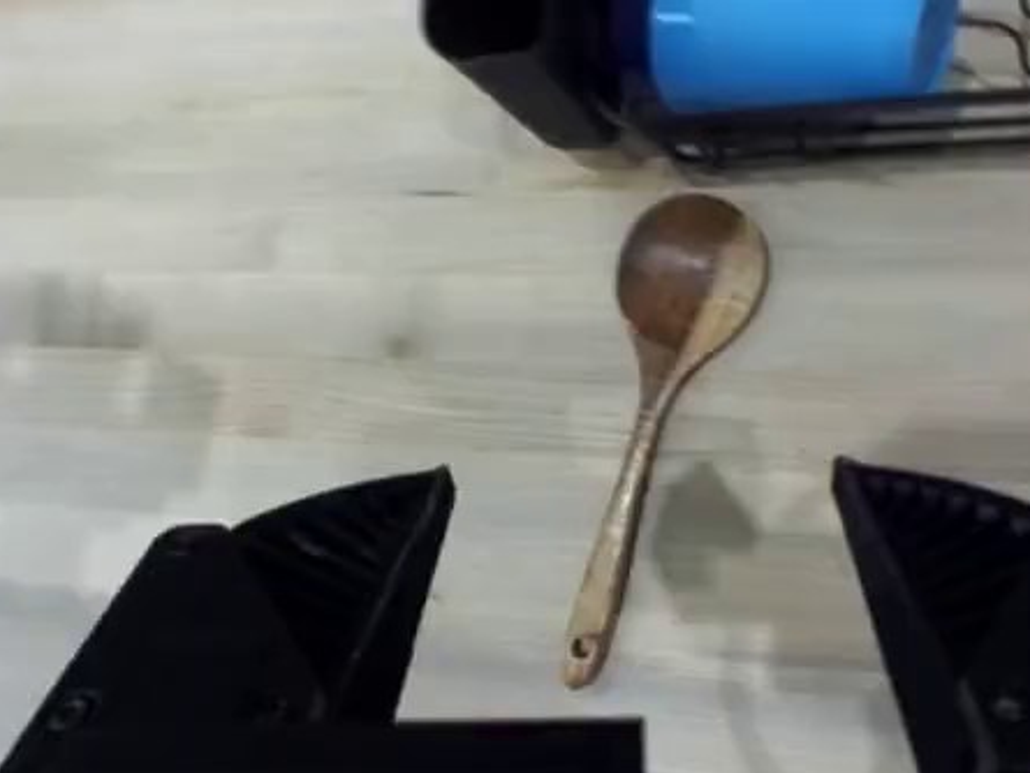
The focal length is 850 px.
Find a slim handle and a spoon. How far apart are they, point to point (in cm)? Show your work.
Slim handle: at (607, 575), depth ≈ 39.8 cm
Spoon: at (695, 255), depth ≈ 39.8 cm
Gap across the image ≈ 15.6 cm
Depth gap = 39.8 − 39.8 = 0.0 cm
Straight-line distance = √(gap across the image² + depth gap²) = √(15.6² + 0.0²) = 15.6 cm
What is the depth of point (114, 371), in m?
0.49
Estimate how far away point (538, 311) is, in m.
0.43
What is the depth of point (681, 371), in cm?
40.3
